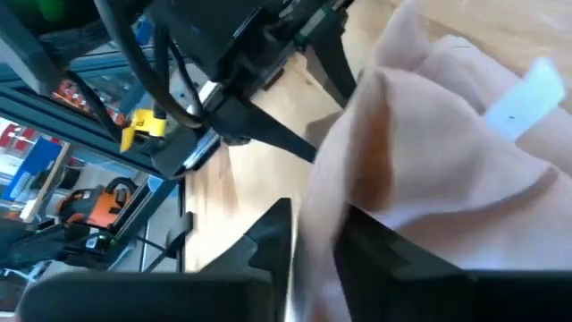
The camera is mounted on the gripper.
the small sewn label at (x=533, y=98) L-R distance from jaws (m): right: 0.102
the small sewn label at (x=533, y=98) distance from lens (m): 0.130
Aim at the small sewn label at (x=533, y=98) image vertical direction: up
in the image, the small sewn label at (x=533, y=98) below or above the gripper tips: above
